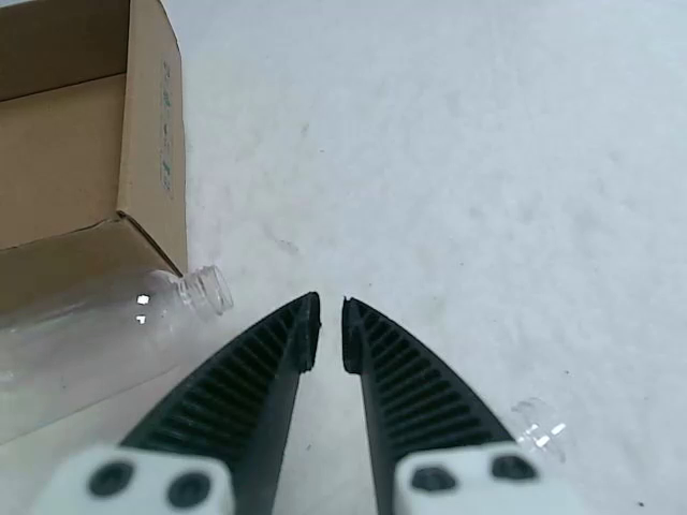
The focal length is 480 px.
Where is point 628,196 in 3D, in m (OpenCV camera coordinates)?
(0.113, -0.025, 0.201)

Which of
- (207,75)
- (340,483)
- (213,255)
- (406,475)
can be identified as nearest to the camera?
(406,475)

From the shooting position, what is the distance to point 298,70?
0.907 feet

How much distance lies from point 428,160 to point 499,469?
0.564 ft

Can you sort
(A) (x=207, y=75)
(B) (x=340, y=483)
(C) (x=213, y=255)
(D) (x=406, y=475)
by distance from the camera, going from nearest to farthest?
(D) (x=406, y=475) < (B) (x=340, y=483) < (C) (x=213, y=255) < (A) (x=207, y=75)

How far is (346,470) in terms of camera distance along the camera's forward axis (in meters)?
0.16

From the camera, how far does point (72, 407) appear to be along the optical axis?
0.18 meters

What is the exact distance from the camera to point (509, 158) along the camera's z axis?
22.3 centimetres

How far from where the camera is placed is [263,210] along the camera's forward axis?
0.22 metres

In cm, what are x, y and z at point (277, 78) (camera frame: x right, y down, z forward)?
(-4.4, -10.2, 27.5)

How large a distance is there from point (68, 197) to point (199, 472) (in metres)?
0.21

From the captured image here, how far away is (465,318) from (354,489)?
7.2cm

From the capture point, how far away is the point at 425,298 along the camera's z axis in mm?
190

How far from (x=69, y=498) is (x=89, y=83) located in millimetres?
260

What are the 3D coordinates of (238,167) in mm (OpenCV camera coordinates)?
(-58, -45, 242)

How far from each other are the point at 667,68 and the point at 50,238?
0.28m

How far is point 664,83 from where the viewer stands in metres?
0.24

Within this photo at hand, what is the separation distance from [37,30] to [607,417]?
0.978 feet

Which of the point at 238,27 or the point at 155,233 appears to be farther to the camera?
the point at 238,27

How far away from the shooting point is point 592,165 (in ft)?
0.70

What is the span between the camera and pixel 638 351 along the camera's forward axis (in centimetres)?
16.8
